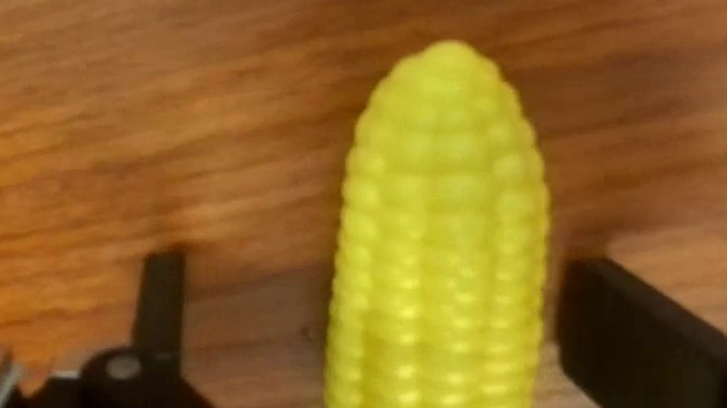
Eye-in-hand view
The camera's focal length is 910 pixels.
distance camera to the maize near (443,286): 14.6 centimeters
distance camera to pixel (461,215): 14.3 centimeters
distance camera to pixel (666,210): 16.4 centimeters
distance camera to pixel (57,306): 17.3 centimeters
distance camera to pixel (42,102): 15.7 centimeters
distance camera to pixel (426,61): 14.4 centimeters
